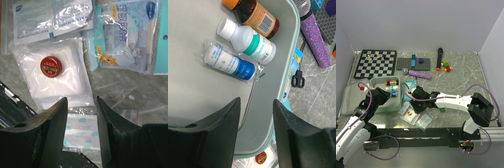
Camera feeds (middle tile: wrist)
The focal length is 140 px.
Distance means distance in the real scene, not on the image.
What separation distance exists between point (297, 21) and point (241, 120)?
0.681 ft

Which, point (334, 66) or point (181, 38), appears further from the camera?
point (334, 66)

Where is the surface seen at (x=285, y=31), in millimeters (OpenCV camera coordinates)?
(62, -95, 245)

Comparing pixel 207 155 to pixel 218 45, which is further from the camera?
pixel 218 45

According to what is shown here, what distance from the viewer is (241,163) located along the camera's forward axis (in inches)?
10.88

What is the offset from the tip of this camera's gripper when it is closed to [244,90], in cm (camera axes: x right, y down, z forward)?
(-1.9, -0.6, 11.7)

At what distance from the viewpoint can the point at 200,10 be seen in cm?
20.4

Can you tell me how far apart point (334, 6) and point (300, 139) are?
1.557 feet

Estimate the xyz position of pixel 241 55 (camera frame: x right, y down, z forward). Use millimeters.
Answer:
(-18, -49, 240)

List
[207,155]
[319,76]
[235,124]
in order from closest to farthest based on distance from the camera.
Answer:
[207,155], [235,124], [319,76]

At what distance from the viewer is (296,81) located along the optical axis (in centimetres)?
37.1

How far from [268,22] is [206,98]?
0.536 ft

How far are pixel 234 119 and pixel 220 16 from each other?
182 millimetres

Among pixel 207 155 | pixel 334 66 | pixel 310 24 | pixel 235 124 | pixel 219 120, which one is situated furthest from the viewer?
pixel 334 66

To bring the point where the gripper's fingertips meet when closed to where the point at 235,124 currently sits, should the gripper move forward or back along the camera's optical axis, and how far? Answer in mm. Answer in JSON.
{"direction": "back", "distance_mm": 25}

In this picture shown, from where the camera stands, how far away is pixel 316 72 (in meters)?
0.432

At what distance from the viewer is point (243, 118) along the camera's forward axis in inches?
10.57

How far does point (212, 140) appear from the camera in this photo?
0.222 feet

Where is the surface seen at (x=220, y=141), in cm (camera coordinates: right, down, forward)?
(-1.8, 3.4, 8.1)

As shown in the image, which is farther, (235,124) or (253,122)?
(253,122)

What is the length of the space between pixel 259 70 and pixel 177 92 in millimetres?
141

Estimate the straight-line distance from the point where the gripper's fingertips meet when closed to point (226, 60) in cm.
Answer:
9.2

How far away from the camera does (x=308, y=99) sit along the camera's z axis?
0.416m

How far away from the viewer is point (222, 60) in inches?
8.13

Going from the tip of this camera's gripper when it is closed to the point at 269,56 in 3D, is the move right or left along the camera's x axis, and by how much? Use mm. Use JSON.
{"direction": "right", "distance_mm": 25}

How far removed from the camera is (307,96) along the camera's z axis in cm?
41.0

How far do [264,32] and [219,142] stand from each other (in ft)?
0.694
